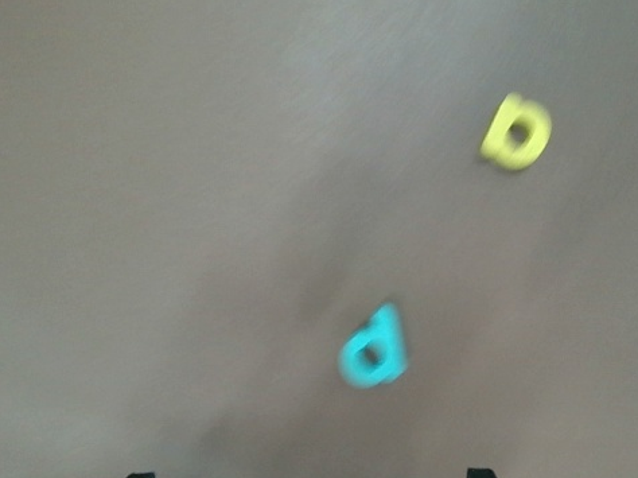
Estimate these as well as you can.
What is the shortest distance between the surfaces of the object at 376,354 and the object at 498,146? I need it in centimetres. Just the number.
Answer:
7.3
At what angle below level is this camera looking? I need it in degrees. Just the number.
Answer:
87
